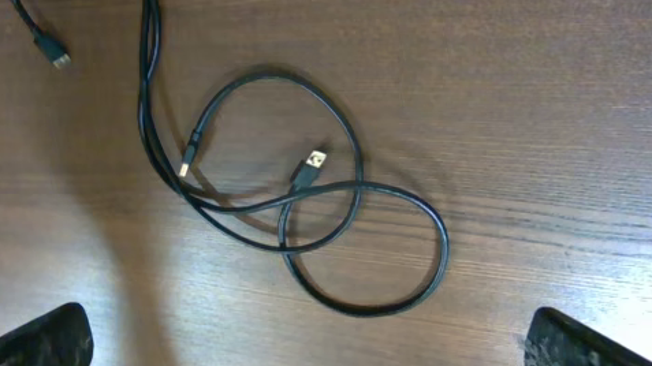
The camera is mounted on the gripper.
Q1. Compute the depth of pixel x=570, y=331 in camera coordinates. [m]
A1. 0.083 meters.

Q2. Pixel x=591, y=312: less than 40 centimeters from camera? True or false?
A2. True

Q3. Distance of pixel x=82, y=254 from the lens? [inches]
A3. I'd estimate 16.9 inches.

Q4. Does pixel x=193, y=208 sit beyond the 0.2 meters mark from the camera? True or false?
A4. True

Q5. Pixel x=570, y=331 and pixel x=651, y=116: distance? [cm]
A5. Approximately 23.6 centimeters.

